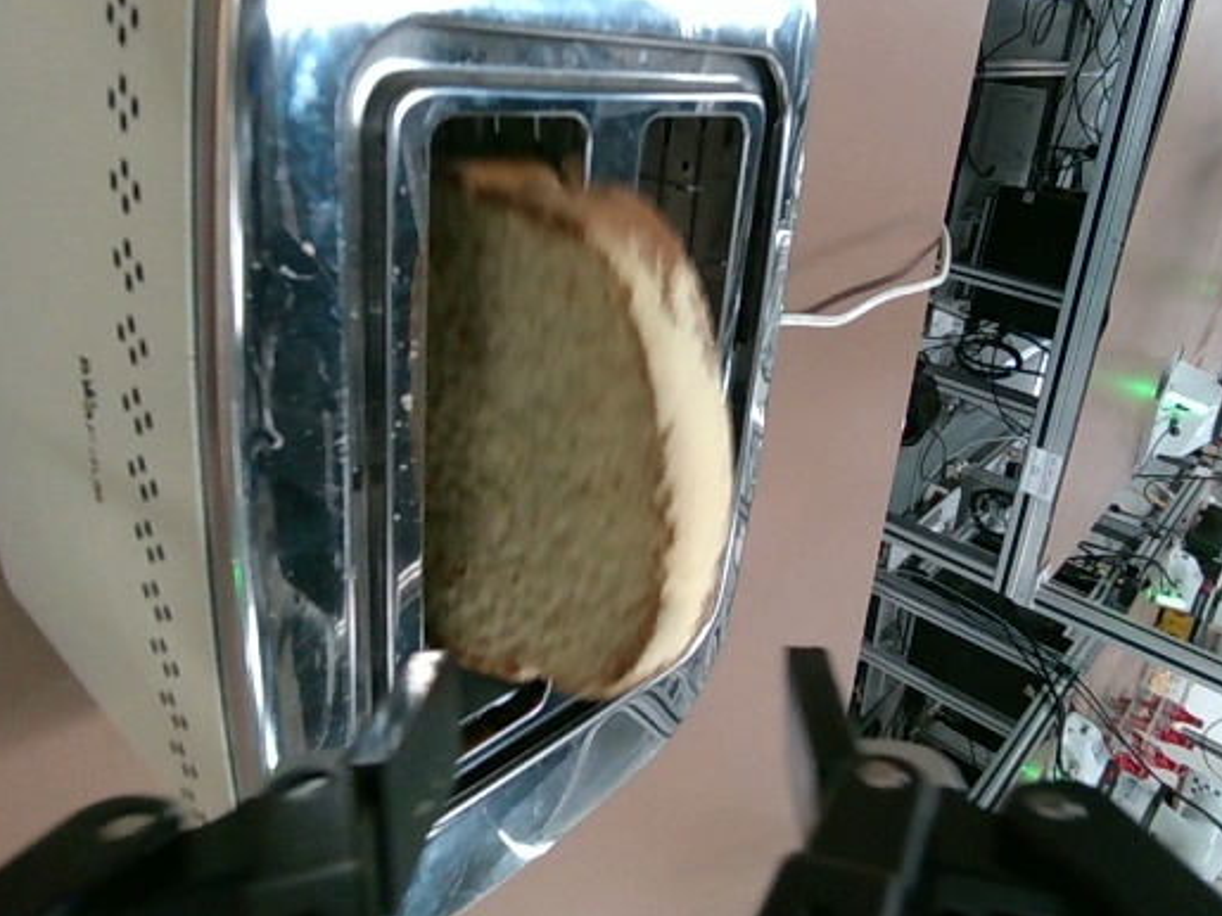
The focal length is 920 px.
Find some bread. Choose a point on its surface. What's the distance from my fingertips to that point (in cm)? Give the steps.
Where the fingertips would meet: pixel (621, 689), depth ≈ 16.4 cm
Bread: pixel (570, 435), depth ≈ 16.5 cm
Forward = object depth − fingertip depth = 16.5 − 16.4 = 0.1 cm
Right of the fingertips ≈ -0.9 cm
Down from the fingertips ≈ -4.5 cm
Total distance = √(forward² + right² + down²) = √(0.1² + (-0.9)² + (-4.5)²) = 4.6 cm
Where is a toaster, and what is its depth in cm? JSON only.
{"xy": [274, 257], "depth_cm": 13.5}
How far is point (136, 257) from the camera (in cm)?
14.7
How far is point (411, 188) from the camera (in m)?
0.148
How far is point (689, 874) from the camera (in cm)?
75.5
